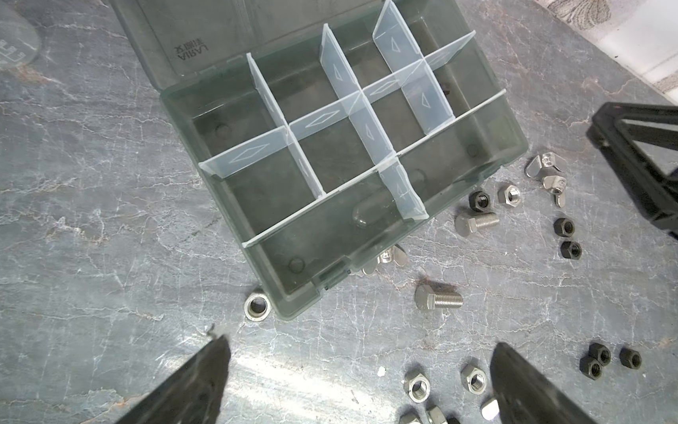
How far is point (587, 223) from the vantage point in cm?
33.4

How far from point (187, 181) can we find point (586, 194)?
1.600 feet

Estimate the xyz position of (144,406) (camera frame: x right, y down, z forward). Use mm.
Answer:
(-46, 43, 69)

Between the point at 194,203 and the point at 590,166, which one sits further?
the point at 590,166

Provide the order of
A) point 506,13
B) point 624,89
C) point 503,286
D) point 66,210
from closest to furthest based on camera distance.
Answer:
point 66,210 < point 503,286 < point 506,13 < point 624,89

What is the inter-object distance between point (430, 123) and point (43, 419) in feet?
1.35

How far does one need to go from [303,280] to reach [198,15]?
10.49 inches

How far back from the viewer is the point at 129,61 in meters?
0.26

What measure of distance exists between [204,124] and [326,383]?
0.26 metres

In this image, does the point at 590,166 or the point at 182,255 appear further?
the point at 590,166

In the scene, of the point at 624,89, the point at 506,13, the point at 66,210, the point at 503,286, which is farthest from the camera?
the point at 624,89

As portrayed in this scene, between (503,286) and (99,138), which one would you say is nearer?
(99,138)

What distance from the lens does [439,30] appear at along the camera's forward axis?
0.30 meters

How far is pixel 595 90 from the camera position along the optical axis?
0.35 meters

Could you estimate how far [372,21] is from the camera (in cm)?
26.6

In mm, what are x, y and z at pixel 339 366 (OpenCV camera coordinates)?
(2, 144, 270)

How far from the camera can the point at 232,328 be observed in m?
0.26

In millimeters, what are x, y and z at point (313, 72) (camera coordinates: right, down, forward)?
(-26, -140, 281)

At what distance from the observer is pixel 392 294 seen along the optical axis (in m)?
0.28

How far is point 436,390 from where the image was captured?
0.28m

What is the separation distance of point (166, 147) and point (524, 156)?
0.41 m

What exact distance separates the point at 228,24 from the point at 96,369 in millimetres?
313

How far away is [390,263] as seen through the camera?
28.7cm
